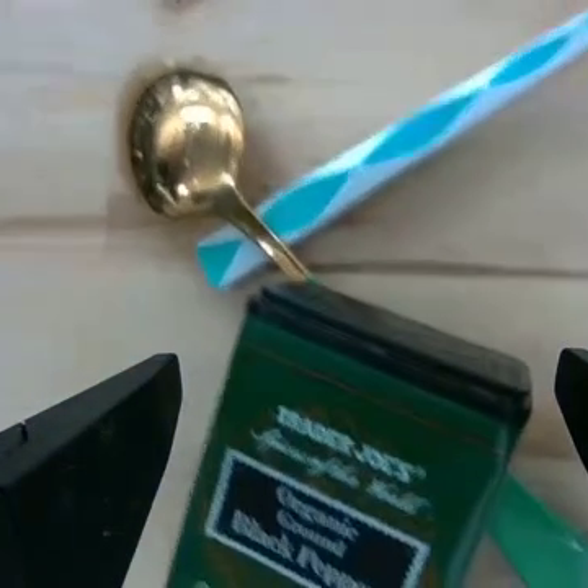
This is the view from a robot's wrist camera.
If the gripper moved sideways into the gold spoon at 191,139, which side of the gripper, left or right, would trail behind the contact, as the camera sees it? Right
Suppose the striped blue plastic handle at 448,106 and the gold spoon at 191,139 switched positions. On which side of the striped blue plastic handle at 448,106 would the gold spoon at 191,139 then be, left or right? Right
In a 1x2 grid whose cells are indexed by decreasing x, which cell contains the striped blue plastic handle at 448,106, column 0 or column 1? Column 0
